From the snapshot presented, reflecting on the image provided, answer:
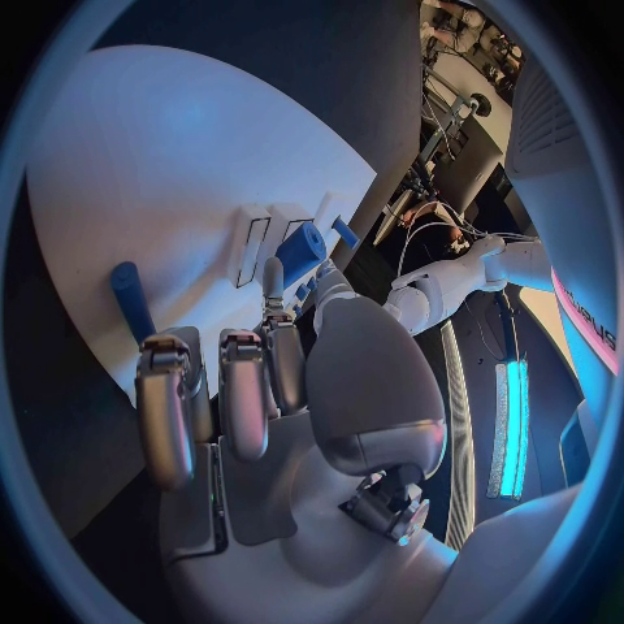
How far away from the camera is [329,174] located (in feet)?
0.536

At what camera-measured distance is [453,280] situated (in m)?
0.314

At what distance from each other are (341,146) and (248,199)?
4.29 inches

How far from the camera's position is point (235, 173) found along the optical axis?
0.279ft

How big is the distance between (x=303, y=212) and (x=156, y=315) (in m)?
0.137

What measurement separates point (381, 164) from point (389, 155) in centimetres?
3.1

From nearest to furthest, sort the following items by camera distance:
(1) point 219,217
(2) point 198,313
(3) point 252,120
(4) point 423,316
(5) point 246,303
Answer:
(3) point 252,120
(1) point 219,217
(2) point 198,313
(5) point 246,303
(4) point 423,316

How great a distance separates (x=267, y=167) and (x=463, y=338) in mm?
3488

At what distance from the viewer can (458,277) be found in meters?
0.316

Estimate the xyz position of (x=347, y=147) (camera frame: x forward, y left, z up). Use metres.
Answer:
(0.153, -0.043, 0.141)

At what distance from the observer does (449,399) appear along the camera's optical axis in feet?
6.507

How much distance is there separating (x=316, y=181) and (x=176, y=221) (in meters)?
0.130

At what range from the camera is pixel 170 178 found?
57 millimetres

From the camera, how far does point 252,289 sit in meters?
0.192

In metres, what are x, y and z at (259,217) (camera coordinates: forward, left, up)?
(0.110, 0.032, 0.051)

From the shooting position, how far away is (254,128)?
0.239ft

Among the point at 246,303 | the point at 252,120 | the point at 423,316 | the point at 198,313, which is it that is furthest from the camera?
the point at 423,316

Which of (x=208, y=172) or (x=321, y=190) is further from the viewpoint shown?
(x=321, y=190)

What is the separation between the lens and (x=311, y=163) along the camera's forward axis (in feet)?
0.426

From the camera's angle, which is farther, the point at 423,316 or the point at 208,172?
the point at 423,316

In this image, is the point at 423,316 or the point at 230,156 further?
the point at 423,316

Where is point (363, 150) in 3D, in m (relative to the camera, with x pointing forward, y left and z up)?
(0.184, -0.073, 0.168)

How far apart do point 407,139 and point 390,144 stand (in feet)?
0.399
